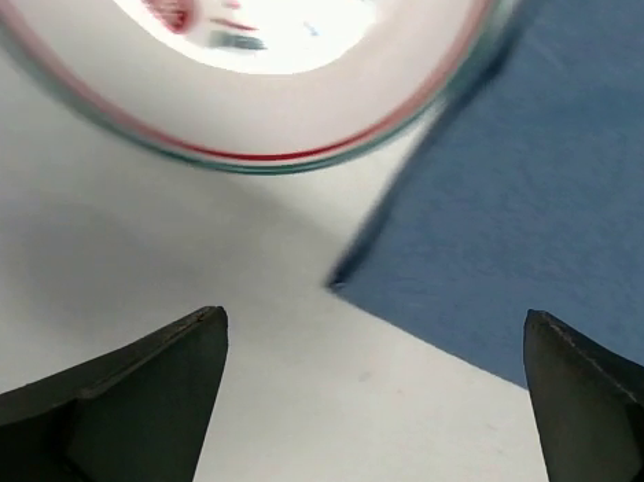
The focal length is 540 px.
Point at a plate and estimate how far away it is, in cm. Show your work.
Position in the image: (235, 48)
Edge pixels: (13, 50), (479, 50)
Span in the image = 479 - 13 = 466 px
True span ≈ 18.6 cm
Depth = focal length × true span / span in the image = 540 × 18.6 / 466 = 21.6 cm
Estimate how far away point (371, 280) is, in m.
0.273
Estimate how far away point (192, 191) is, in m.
0.229
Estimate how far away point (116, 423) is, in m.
0.091
